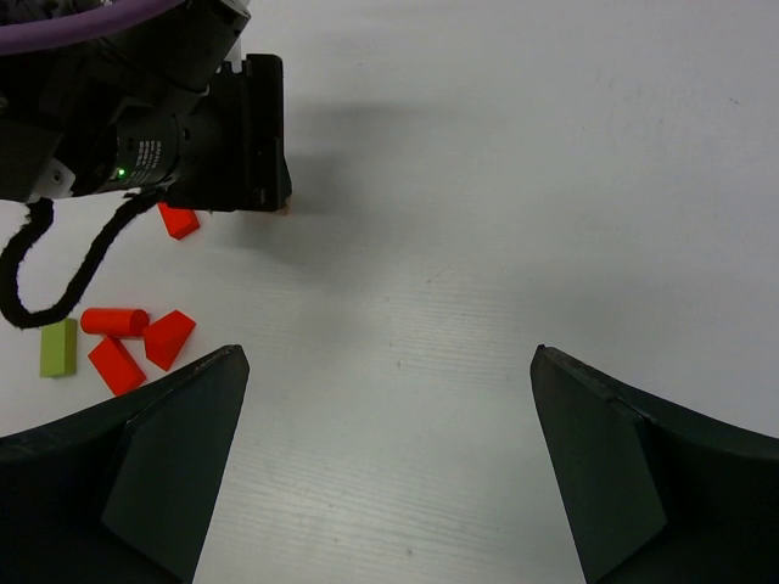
1. Quick check: is the hand left or right of the red cylinder in the frame?
Right
2. Does the gripper have to shift right to be in line with the lime-green block near column 57, row 337, which stays put? (Y/N)
N
3. Would you say the red block near column 115, row 364 sits to the left of the claw? (Y/N)
Y
